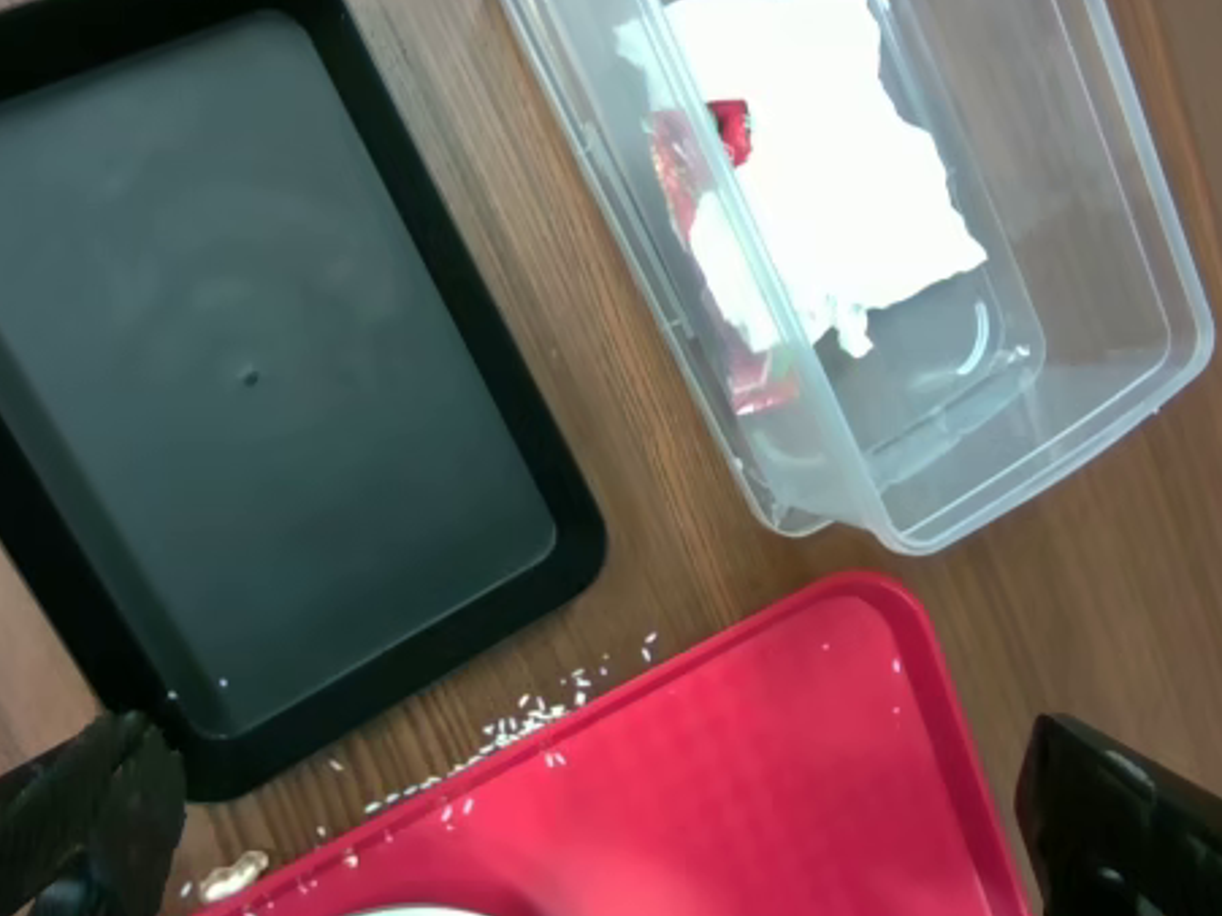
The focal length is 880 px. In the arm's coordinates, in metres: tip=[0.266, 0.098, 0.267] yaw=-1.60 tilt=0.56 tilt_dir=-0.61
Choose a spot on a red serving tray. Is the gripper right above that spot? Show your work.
Red serving tray: pixel (757, 800)
Going straight down, the gripper lands at: (376, 533)
Offset right in the image: about 0.177 m
Offset up in the image: about -0.132 m
Image right, in the arm's axes = (cos(yaw), sin(yaw)) = (cos(-1.60), sin(-1.60)) = (-0.029, -1.000)
Image up, in the arm's axes = (-sin(yaw), cos(yaw)) = (1.000, -0.029)
Move = offset right * image right + offset up * image up = 0.177 * (-0.029, -1.000) + (-0.132) * (1.000, -0.029) = (-0.137, -0.173) m
Goal = tip + move = (0.266, 0.098) + (-0.137, -0.173) = (0.129, -0.075) m
Length of the move = sqrt((-0.137)^2 + (-0.173)^2) = 0.221 m
Lined up (within 0.02 m)? 0.221 >= 0.02, so no
